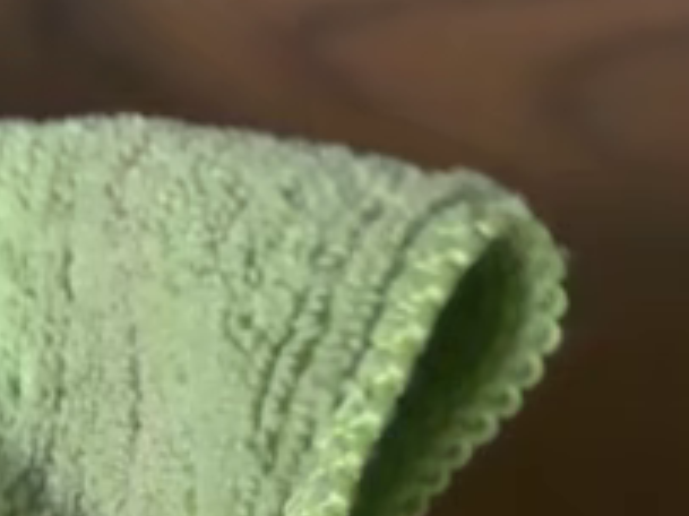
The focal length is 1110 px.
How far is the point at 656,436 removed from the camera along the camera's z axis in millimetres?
278

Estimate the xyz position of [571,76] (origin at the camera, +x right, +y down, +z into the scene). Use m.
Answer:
(0.068, -0.054, 0.337)

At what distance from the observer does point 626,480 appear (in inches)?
10.80

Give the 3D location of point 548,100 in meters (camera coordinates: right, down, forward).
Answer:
(0.061, -0.047, 0.335)

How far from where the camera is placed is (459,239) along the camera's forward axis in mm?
98

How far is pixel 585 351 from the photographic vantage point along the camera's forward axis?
0.293m

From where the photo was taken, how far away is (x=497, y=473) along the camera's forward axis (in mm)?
283

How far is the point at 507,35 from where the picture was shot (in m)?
0.350

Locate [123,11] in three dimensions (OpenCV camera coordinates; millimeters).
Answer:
(-81, -90, 403)

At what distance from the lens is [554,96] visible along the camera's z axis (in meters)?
0.335

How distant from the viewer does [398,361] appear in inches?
3.64

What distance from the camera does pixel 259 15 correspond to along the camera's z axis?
0.384 metres
